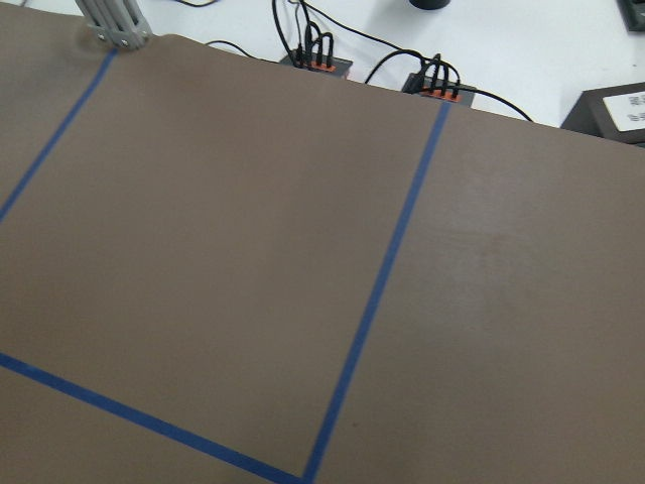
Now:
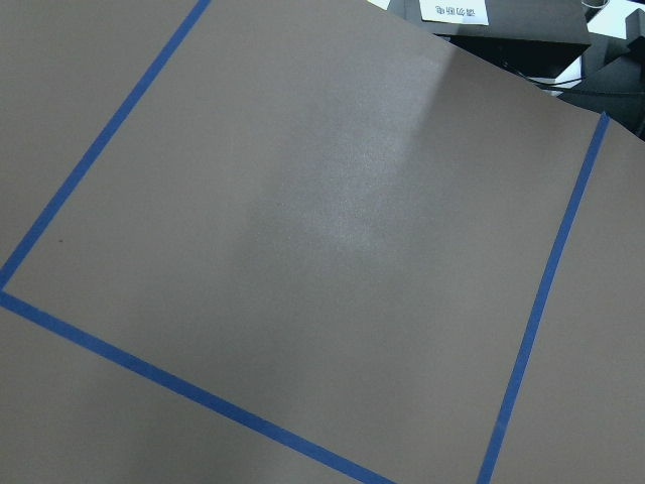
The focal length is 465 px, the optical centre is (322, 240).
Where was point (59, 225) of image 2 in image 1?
[353, 410]
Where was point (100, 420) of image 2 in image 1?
out of view
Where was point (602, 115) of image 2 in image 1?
out of view
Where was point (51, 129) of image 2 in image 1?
[322, 315]
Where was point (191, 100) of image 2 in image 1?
[437, 263]
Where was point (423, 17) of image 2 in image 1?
[619, 129]
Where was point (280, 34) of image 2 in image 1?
[499, 182]
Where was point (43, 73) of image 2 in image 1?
[302, 263]
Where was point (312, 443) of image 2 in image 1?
out of view
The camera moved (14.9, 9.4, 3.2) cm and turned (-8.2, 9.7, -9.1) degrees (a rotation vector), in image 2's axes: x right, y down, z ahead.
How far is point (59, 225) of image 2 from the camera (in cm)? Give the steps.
In image 1: (353, 410)
Lens distortion: small
Corrected for the turn = (353, 410) rotated by (8.2, -9.7, 9.1) degrees = (253, 335)
Disparity in x = 253 − 59 = 194 px
Pixels from centre = 253 − 322 = -69 px
Depth = (focal length × move right − pixels from centre × move ahead) / disparity = (465 × 14.9 − (-69) × 3.2) / 194 = (6928.5 − (-220.8)) / 194 = 7149.3 / 194 = 36.9 cm
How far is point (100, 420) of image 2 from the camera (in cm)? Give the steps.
In image 1: out of view, so can't triangulate
Depth by eye ≈ 33.5 cm
